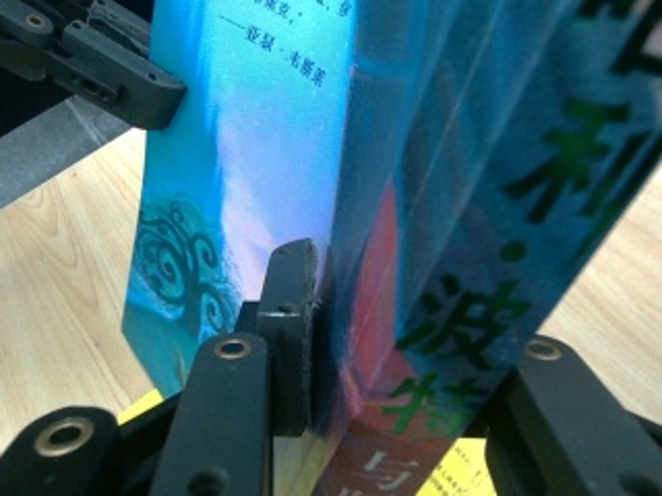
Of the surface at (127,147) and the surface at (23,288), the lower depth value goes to the surface at (23,288).
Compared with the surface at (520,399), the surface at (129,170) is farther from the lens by 11.3 inches.
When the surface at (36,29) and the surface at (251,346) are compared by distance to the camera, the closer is the surface at (251,346).
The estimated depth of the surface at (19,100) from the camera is 47.5 inches.
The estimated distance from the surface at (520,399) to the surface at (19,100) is 59.4 inches.
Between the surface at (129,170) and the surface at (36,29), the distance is 8.9 inches.
